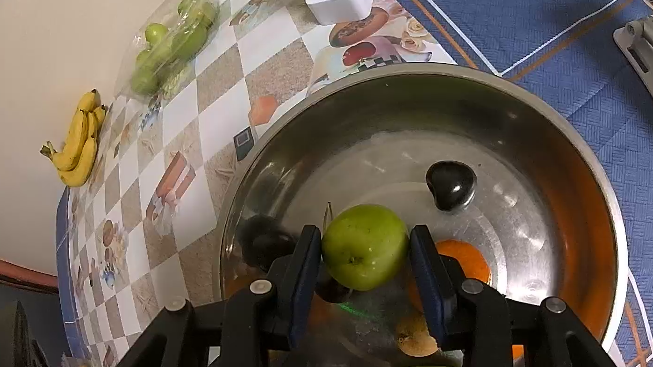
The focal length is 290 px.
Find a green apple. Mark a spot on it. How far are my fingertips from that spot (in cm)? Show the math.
Where the fingertips would meet: pixel (364, 238), depth ≈ 12.9 cm
Green apple: pixel (364, 244), depth ≈ 11.0 cm
Forward = object depth - fingertip depth = 11.0 - 12.9 = -1.9 cm
Right of the fingertips ≈ 0.0 cm
Down from the fingertips ≈ -0.3 cm
Straight-line distance = sqrt(forward^2 + right^2 + down^2) = sqrt((-1.9)^2 + 0.0^2 + (-0.3)^2) = 1.9 cm
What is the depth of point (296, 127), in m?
0.172
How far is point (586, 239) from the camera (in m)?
0.107
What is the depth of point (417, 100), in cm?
16.0
